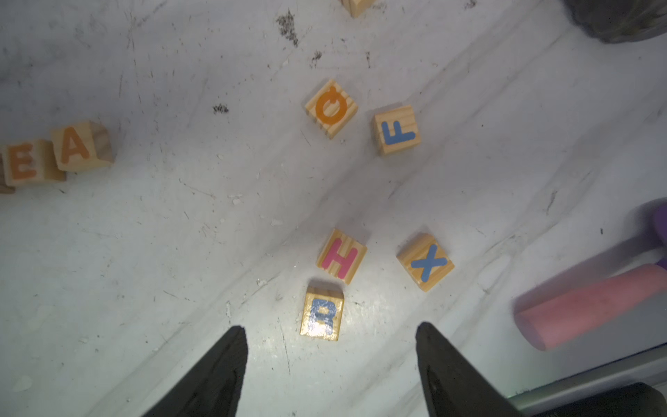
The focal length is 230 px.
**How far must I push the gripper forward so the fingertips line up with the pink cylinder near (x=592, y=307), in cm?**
roughly 5.8 centimeters

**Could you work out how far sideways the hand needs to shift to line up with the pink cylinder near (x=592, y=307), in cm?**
right 18.8 centimeters

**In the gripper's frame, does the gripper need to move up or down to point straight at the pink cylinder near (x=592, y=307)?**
down

